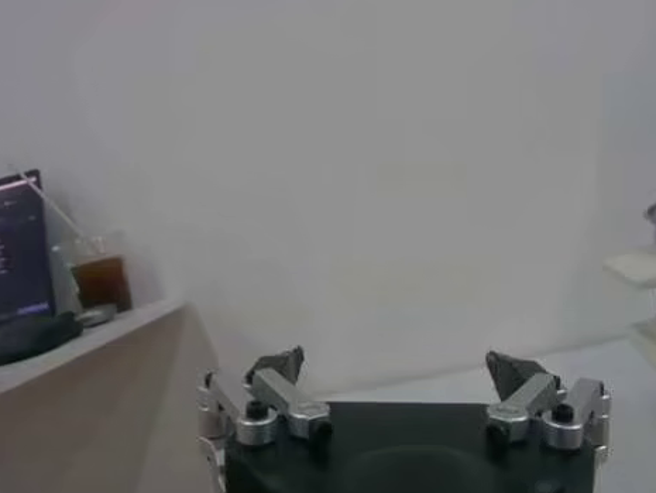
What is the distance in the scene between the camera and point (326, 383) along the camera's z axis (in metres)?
0.750

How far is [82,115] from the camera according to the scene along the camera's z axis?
2.669 feet

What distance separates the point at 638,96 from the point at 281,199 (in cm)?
53.0

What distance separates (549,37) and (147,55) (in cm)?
60.9

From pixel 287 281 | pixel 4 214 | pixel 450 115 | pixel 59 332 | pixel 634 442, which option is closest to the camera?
pixel 634 442

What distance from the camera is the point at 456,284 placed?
0.679 metres

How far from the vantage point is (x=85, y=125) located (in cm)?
81.5

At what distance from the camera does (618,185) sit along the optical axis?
0.607 metres

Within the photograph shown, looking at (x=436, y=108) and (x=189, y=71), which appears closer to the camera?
(x=436, y=108)

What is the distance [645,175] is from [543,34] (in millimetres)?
240

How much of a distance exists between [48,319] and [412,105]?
1.791ft

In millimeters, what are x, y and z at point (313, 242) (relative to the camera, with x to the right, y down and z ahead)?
(-20, -6, 731)

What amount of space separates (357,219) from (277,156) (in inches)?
6.24

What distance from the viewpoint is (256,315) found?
77.3cm

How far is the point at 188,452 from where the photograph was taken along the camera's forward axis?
0.841 meters

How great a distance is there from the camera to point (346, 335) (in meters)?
0.734

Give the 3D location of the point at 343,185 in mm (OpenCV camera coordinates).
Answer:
(25, -91, 708)

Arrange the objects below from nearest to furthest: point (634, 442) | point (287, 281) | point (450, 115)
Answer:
1. point (634, 442)
2. point (450, 115)
3. point (287, 281)

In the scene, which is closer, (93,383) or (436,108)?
(436,108)

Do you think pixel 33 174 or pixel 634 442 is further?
pixel 33 174

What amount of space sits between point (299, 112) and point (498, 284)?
39.3 centimetres

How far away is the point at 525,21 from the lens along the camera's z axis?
0.616m

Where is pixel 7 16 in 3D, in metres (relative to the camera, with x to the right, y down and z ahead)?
(-0.525, -0.379, 0.827)
